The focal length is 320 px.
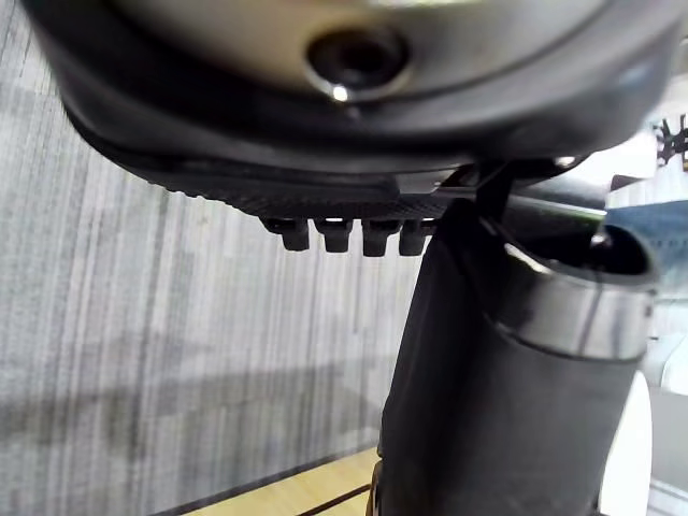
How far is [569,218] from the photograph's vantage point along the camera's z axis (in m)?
0.06

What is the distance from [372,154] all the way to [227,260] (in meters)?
0.68

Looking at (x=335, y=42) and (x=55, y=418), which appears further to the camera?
(x=55, y=418)

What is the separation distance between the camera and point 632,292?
0.146ft

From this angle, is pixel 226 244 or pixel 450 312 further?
pixel 226 244

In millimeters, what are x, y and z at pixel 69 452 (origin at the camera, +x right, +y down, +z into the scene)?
(-488, 299, 531)

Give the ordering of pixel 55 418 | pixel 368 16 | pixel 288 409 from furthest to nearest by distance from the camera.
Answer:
pixel 288 409
pixel 55 418
pixel 368 16

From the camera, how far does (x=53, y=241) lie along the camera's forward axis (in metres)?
0.52

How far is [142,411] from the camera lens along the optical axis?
23.38 inches

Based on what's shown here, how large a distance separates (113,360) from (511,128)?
2.329ft

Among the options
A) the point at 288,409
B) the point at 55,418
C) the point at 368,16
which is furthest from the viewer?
the point at 288,409

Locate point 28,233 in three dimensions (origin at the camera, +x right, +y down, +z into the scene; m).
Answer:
(-0.527, -0.066, 0.504)

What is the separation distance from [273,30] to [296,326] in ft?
2.50

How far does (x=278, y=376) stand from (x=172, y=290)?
304 mm

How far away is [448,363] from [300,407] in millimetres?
811

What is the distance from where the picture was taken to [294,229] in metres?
0.11

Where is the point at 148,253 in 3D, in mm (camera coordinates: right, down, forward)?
(-386, -40, 590)

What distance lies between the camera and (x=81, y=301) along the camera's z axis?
0.54 metres

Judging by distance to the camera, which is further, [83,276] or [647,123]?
[83,276]

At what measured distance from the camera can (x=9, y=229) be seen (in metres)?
0.49

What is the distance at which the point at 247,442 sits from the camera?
2.350 ft

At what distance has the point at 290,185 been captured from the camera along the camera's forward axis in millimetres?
64

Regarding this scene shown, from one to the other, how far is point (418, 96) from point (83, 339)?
0.70m
